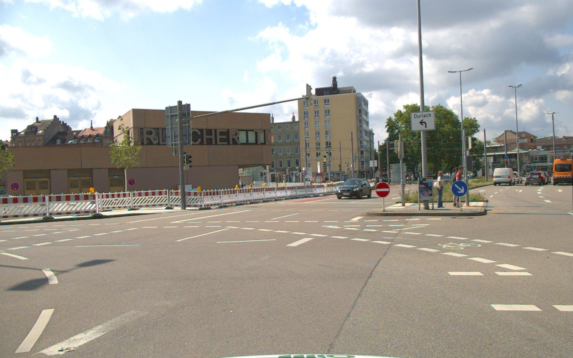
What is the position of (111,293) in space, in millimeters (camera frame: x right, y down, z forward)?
(-2427, 1511, 6515)

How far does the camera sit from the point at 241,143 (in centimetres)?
4513

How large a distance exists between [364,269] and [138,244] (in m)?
6.20

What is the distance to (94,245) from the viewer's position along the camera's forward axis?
11.7 metres

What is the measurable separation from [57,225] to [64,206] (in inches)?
370

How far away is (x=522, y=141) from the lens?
228 feet

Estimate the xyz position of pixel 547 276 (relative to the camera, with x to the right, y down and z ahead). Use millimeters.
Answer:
(3782, 1418, 7117)

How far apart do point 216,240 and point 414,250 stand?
4.95 meters

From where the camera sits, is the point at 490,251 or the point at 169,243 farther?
the point at 169,243

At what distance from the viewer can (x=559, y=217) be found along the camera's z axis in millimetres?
16072

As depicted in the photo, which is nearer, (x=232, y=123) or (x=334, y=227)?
(x=334, y=227)

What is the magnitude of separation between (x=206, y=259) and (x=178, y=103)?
2092 cm

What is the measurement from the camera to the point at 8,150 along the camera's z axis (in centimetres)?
2963

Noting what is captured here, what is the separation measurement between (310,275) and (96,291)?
310 centimetres

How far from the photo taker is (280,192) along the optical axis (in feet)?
130

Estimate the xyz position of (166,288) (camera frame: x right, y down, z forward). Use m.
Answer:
(-1.75, 1.51, 6.78)

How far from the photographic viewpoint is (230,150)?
44.3 metres

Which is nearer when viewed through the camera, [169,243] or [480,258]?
[480,258]

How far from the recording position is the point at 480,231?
41.2ft

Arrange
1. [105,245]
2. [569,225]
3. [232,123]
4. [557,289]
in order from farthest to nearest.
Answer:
[232,123] → [569,225] → [105,245] → [557,289]

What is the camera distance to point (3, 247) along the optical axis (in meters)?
11.8

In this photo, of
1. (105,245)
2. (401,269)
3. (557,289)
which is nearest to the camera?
(557,289)

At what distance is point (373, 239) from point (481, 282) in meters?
4.94
